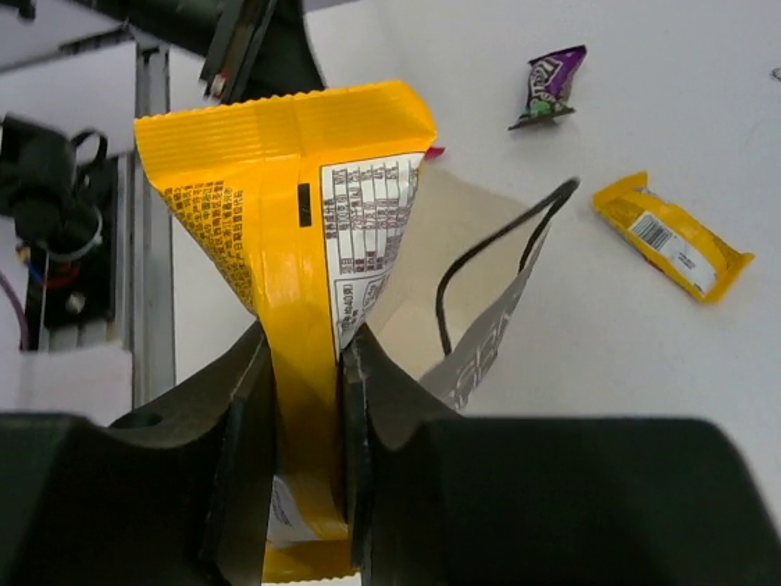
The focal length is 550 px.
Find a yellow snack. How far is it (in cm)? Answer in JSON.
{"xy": [669, 238], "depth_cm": 45.8}
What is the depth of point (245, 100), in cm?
33.7
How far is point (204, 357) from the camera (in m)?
0.496
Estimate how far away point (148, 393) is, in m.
0.495
